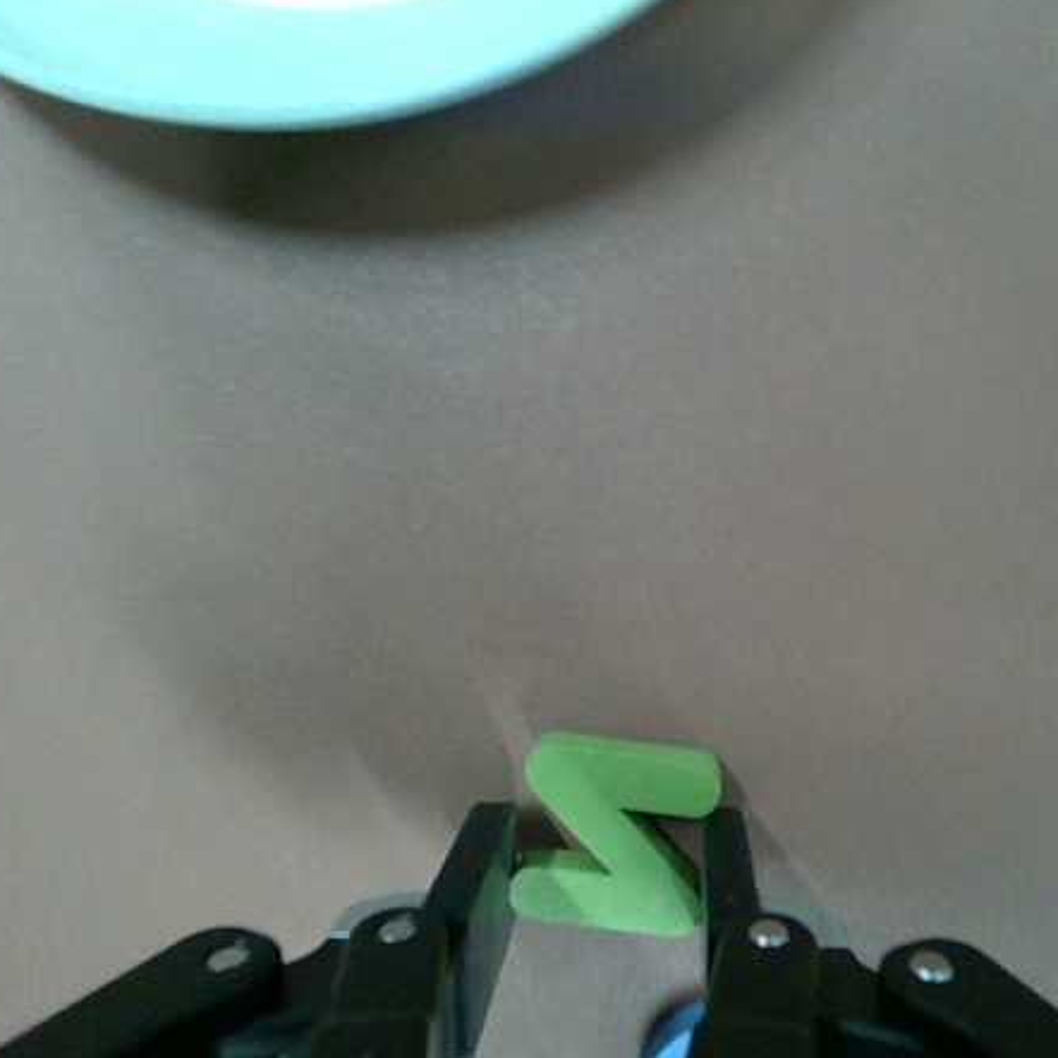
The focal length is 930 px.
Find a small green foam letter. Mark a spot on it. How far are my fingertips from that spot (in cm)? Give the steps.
Where the fingertips would meet: at (605, 885), depth ≈ 16.4 cm
Small green foam letter: at (616, 834), depth ≈ 15.2 cm
Ahead = object depth - fingertip depth = 15.2 - 16.4 = -1.2 cm
Right of the fingertips ≈ 0.3 cm
Down from the fingertips ≈ -1.3 cm
Total distance = √(ahead² + right² + down²) = √((-1.2)² + 0.3² + (-1.3)²) = 1.8 cm
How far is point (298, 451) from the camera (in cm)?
16.0
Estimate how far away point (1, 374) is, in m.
0.163
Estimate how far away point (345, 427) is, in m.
0.160
